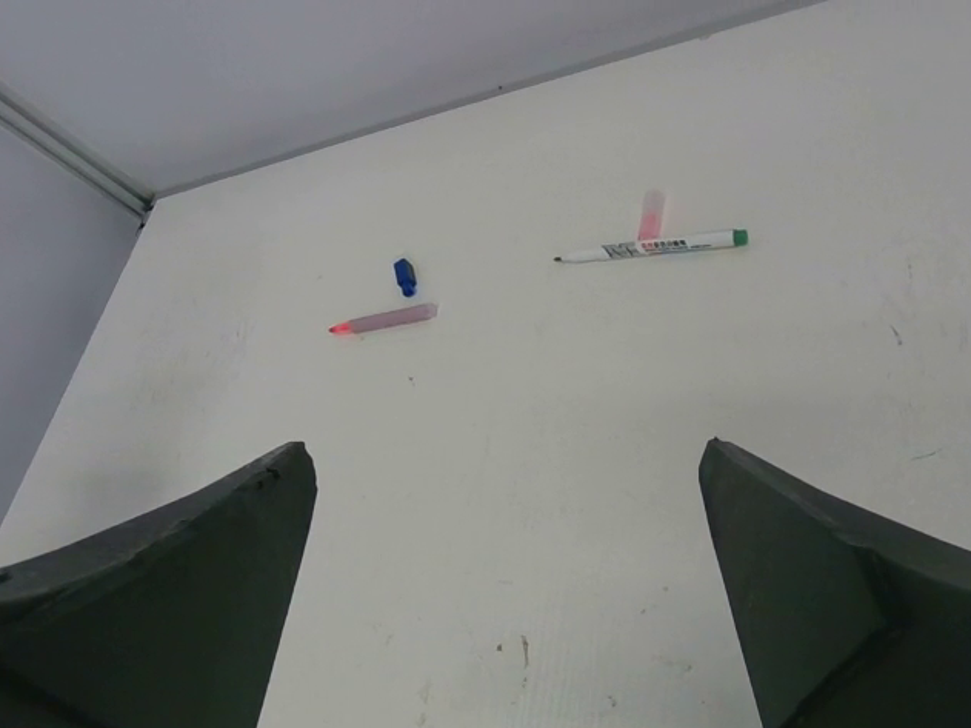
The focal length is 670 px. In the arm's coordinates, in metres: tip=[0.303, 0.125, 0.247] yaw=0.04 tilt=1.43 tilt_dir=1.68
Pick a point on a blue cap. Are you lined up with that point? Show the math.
Blue cap: at (402, 265)
Where the gripper would land if it went straight down: (723, 624)
Error right in the picture ~ -0.207 m
Error up in the picture ~ 0.294 m
Picture right, in the arm's axes = (cos(yaw), sin(yaw)) = (cos(0.04), sin(0.04)) = (0.999, 0.040)
Picture up, in the arm's axes = (-sin(yaw), cos(yaw)) = (-0.040, 0.999)
Move = error right * picture right + error up * picture up = -0.207 * (0.999, 0.040) + 0.294 * (-0.040, 0.999) = (-0.219, 0.285) m
New position = tip + move = (0.303, 0.125) + (-0.219, 0.285) = (0.084, 0.410) m
Length of the move = sqrt((-0.219)**2 + 0.285**2) = 0.359 m
Lined up (within 0.02 m)? 0.359 >= 0.02, so no
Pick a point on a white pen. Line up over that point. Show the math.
White pen: at (719, 239)
Where the gripper would land if it went straight down: (723, 624)
Error right in the picture ~ 0.036 m
Error up in the picture ~ 0.230 m
Picture right, in the arm's axes = (cos(yaw), sin(yaw)) = (cos(0.04), sin(0.04)) = (0.999, 0.040)
Picture up, in the arm's axes = (-sin(yaw), cos(yaw)) = (-0.040, 0.999)
Move = error right * picture right + error up * picture up = 0.036 * (0.999, 0.040) + 0.230 * (-0.040, 0.999) = (0.027, 0.231) m
New position = tip + move = (0.303, 0.125) + (0.027, 0.231) = (0.330, 0.356) m
Length of the move = sqrt(0.027**2 + 0.231**2) = 0.233 m
Already lined up (within 0.02 m)? 0.233 >= 0.02, so no
